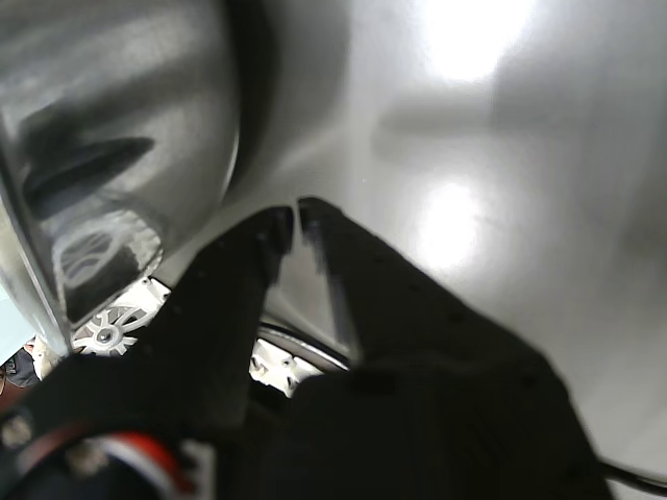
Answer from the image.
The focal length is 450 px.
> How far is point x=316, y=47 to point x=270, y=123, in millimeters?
39 mm
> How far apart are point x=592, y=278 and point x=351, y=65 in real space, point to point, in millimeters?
98 mm
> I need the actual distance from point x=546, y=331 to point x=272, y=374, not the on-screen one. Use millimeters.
160 mm
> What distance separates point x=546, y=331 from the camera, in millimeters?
137 mm
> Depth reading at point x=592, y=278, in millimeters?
116 mm
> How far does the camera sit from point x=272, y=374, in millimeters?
250 mm
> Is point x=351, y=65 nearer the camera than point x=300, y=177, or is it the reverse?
point x=351, y=65
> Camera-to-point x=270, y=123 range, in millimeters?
160 mm
